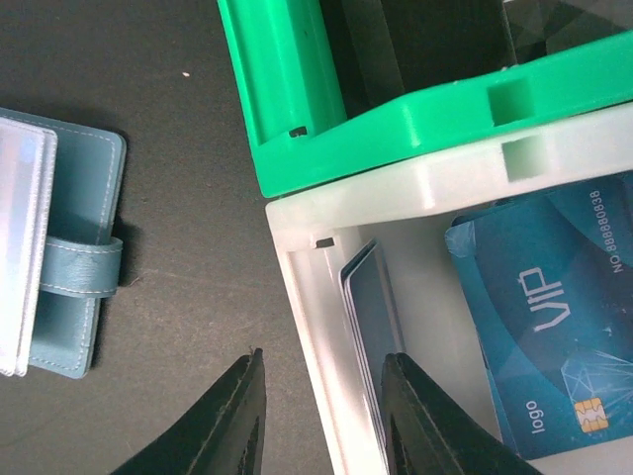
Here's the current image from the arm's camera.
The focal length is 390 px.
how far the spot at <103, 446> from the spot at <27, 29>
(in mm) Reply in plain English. The actual distance between the spot at <103, 446> and the spot at <27, 29> is close to 184 millimeters.
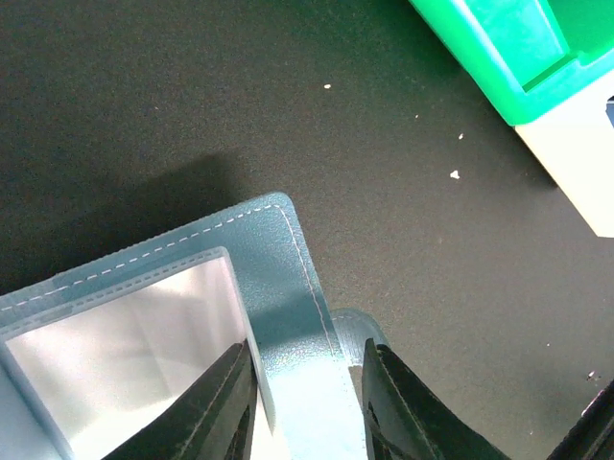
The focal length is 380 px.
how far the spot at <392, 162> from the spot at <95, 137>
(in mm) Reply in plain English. The actual distance between the spot at <392, 162> and the spot at <95, 137> is close to 103 millimeters.
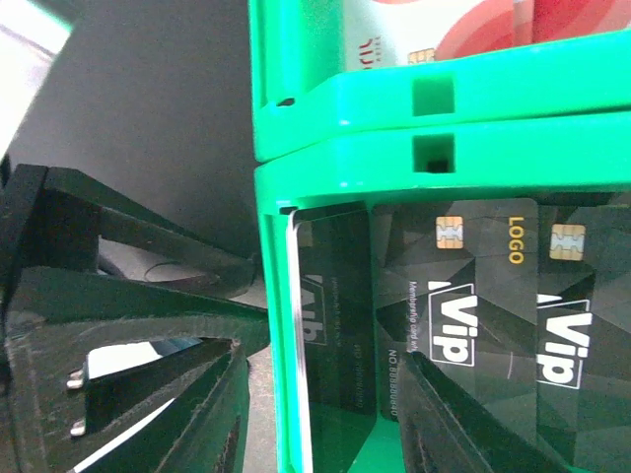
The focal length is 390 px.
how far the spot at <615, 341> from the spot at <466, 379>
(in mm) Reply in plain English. The actual distance between the spot at <615, 341> and the spot at <466, 379> is close to 44 millimeters.
